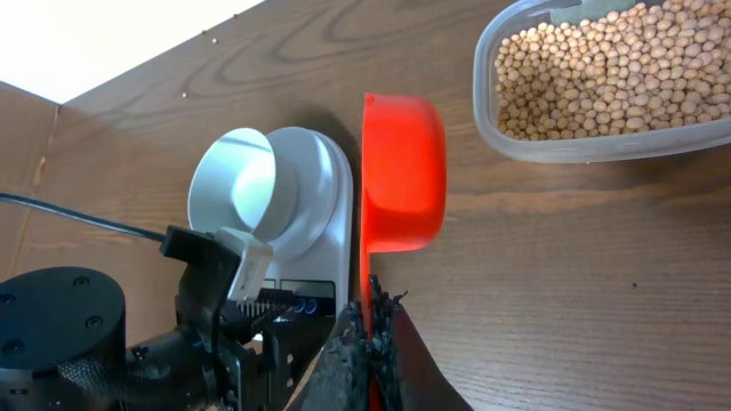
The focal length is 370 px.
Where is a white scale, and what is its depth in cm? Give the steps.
Position in the image: (303, 211)
Endpoints: (189, 214), (351, 221)
Size in pixels = sqrt((351 - 189)**2 + (221 - 214)**2) = 162 px
Actual size ~ 16.3 cm
Distance = focal length * actual size / size in pixels = 370 * 16.3 / 162 = 37.2 cm
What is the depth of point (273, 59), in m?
0.493
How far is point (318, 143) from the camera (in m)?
0.356
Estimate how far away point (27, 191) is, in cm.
81.9
